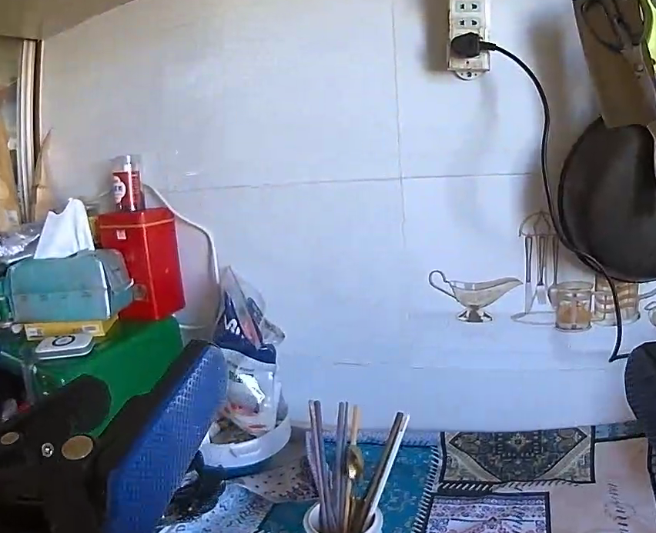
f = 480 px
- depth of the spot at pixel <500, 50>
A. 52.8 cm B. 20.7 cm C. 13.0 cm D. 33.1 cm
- A
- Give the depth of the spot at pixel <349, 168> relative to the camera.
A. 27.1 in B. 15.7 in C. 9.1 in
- A
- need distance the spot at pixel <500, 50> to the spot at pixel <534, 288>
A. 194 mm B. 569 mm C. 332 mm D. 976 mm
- C
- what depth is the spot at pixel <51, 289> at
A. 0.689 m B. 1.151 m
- A
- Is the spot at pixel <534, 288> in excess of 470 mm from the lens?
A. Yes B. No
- A
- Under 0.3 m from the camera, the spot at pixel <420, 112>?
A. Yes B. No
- B
